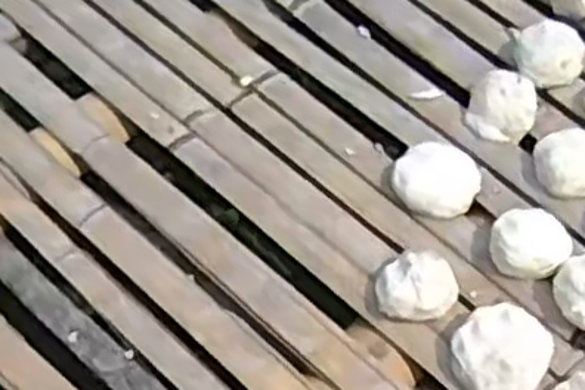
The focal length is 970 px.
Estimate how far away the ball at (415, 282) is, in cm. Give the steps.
Opposite edges: (371, 287), (459, 287)
Actual size ≈ 8.3 cm
Size in the image = 459 − 371 = 88 px
Depth = focal length × actual size ÷ size in the image = 970 × 8.3 ÷ 88 = 91.5 cm
